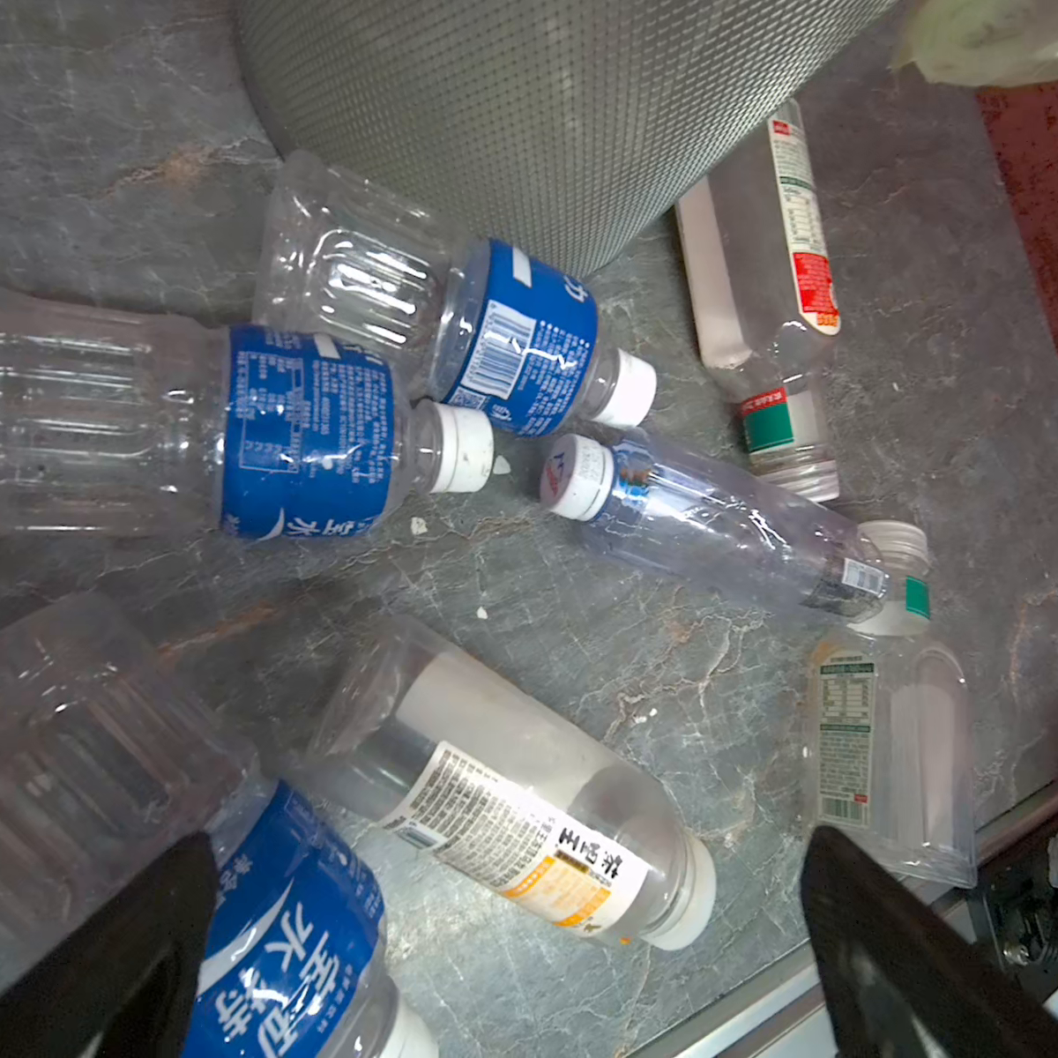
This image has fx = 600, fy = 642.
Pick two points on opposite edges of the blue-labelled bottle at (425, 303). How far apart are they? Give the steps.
Actual size ≈ 15.8 cm
Opposite edges: (266, 231), (649, 406)
Apparent size = sqrt((649 - 266)^2 + (406 - 231)^2) = 421 px
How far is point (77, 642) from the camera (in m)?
0.144
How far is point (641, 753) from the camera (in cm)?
27.1
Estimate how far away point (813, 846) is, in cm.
9.3
